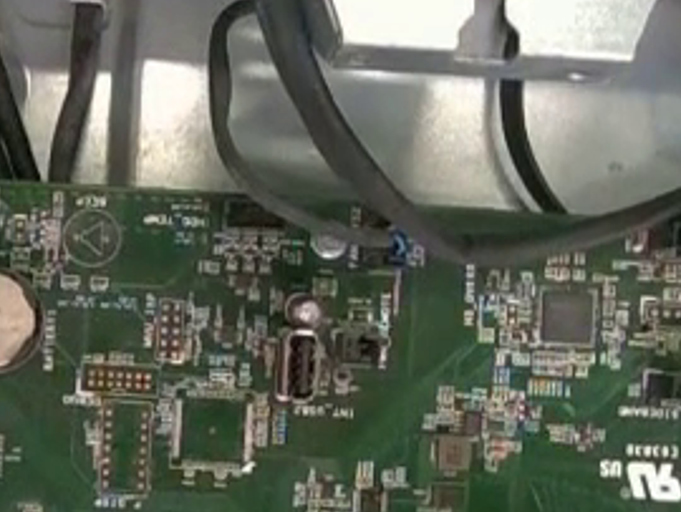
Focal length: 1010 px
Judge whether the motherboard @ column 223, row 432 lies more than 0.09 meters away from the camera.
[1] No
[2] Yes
2
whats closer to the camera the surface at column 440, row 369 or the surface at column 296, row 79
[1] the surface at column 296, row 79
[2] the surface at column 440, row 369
1
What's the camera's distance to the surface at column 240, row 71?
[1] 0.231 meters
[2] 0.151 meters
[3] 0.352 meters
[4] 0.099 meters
1
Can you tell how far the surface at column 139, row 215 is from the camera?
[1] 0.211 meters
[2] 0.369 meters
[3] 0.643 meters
1
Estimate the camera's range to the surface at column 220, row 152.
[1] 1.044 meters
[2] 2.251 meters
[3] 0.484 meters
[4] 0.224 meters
4
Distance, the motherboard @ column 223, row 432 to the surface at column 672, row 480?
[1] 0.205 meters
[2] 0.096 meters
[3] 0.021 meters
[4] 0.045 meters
2
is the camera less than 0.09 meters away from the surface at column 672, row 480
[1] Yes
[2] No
2
